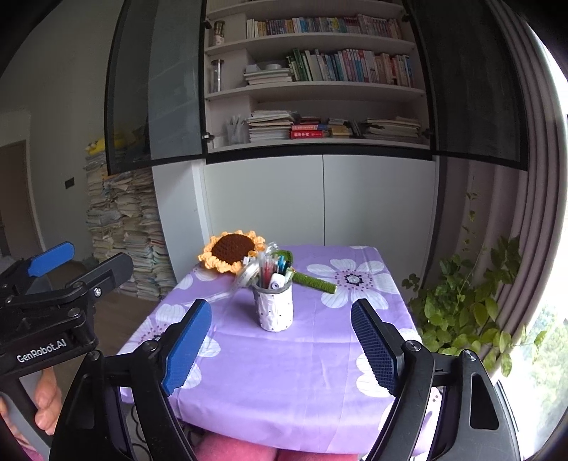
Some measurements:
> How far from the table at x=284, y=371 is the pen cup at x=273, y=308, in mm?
115
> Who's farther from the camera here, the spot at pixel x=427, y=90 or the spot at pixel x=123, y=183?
spot at pixel x=123, y=183
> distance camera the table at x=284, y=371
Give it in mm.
309
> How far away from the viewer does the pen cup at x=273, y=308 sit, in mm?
375
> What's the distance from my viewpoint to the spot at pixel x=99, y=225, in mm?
1162
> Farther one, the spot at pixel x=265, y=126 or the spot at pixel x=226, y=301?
spot at pixel x=265, y=126
